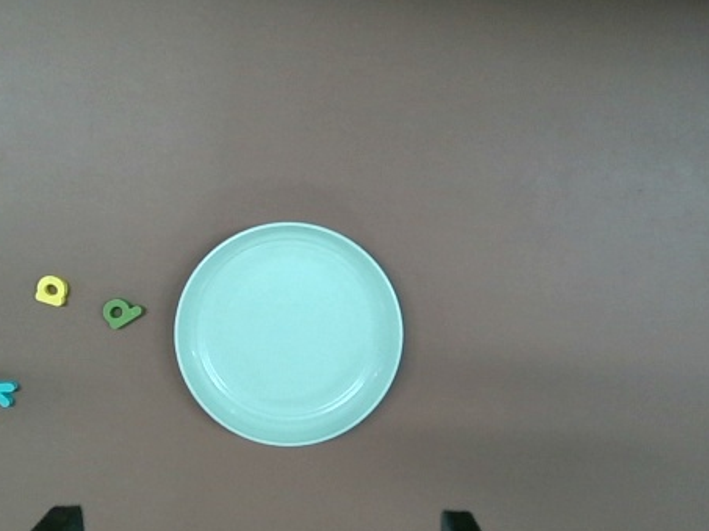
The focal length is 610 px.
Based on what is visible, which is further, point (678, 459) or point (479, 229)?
point (678, 459)

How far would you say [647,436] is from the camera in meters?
0.588

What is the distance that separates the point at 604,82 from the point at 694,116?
0.286 feet

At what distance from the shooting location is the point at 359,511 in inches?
22.35

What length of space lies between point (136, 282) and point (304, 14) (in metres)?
0.275

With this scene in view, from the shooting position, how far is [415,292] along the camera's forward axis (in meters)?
0.555

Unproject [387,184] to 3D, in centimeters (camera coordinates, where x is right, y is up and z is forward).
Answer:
(2.8, 7.1, 54.6)

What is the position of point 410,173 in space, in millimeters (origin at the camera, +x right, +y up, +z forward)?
(49, 81, 547)

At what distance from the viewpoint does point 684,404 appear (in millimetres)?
588

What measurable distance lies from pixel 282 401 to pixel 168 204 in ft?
0.676

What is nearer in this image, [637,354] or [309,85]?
[309,85]

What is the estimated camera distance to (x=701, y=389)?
58.9cm

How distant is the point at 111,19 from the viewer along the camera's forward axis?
51.3cm

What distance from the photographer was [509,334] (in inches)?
22.33

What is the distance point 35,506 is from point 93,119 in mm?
364

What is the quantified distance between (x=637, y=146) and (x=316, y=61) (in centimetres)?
29.4

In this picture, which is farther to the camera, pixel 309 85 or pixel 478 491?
pixel 478 491

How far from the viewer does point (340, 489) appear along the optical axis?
56.4 cm

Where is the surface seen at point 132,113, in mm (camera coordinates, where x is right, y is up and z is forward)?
(-193, 132, 520)

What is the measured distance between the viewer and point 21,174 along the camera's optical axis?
1.688 feet

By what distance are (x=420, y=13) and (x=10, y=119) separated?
36.6 centimetres
